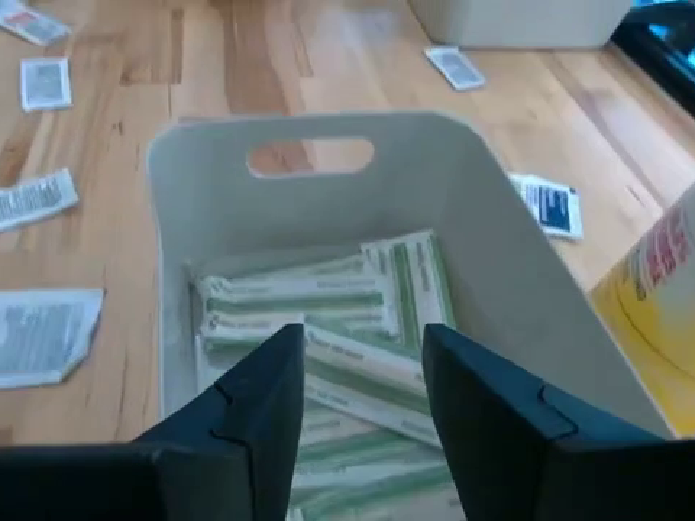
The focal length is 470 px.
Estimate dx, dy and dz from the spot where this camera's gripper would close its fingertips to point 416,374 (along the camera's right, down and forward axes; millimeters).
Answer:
(23, 29, 88)

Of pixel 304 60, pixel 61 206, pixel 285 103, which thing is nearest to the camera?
pixel 61 206

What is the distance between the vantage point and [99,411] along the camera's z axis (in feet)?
0.62

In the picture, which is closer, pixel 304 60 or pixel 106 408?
pixel 106 408

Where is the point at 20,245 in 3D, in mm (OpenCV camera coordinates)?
(-169, -8, 234)

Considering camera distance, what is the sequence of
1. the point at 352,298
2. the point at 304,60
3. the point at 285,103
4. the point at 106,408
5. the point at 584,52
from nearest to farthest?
1. the point at 106,408
2. the point at 352,298
3. the point at 285,103
4. the point at 304,60
5. the point at 584,52

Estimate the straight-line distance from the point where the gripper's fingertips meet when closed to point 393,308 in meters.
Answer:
0.11

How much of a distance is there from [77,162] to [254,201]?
0.14 m

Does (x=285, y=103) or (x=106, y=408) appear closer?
(x=106, y=408)

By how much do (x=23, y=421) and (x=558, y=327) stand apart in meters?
0.21

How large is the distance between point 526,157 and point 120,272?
0.895 feet

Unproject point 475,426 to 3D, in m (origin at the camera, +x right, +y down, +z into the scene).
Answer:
(0.021, 0.027, 0.078)

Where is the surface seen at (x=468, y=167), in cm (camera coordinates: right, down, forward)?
(5.4, -4.2, 21.3)

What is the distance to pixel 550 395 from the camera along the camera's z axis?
0.07m

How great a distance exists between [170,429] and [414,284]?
0.18 metres

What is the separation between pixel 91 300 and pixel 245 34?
27.8 cm

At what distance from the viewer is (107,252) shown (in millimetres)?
238

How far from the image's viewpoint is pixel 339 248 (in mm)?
249

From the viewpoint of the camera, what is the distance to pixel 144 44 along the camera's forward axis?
1.203ft

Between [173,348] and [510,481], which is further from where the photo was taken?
[173,348]

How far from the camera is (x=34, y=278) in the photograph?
22.3 centimetres

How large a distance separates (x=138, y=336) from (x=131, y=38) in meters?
0.28

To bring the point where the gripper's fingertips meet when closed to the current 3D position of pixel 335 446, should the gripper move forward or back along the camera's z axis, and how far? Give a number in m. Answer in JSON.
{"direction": "forward", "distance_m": 0.078}

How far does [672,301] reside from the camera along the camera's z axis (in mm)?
170

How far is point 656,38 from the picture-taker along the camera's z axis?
1.457 ft

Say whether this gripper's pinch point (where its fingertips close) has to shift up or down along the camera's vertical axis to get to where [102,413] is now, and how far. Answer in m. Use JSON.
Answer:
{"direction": "down", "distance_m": 0.045}

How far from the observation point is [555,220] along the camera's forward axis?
0.974 ft
